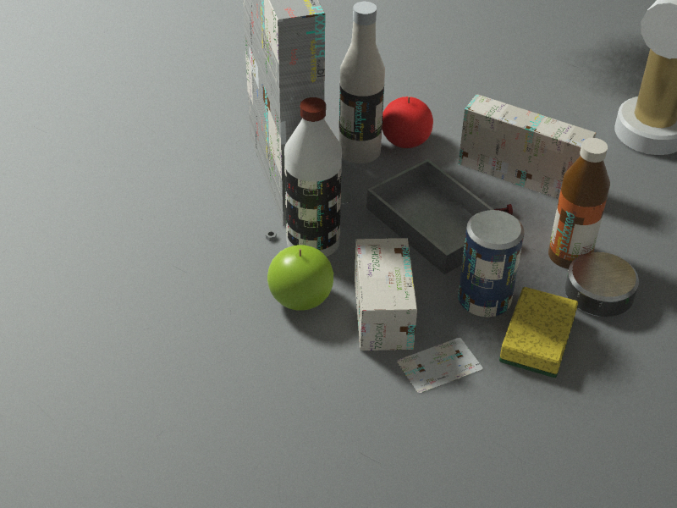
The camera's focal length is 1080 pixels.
Input: The sponge at column 538, row 332: less than 200 centimetres from camera?
Output: yep
Input: What's the camera's distance to the tray at column 427, row 212?
Output: about 144 centimetres
Input: What's the front-to-back distance from pixel column 514, row 363 to pixel column 1, row 84, relative to the camera?
Output: about 39 centimetres
Input: In three-dimensional space, how far apart are pixel column 106, row 382 and the bottle at column 361, row 90?
Output: about 51 centimetres
Input: Determine whether the bottle at column 361, row 90 is located at a distance greater than 97 centimetres from the camera.
Output: yep
Input: Is pixel column 521, row 444 or is pixel column 90, row 77 the farther one from the camera?
Output: pixel column 90, row 77
Input: I'd like the distance from the camera to pixel column 106, row 382.
Output: about 123 centimetres
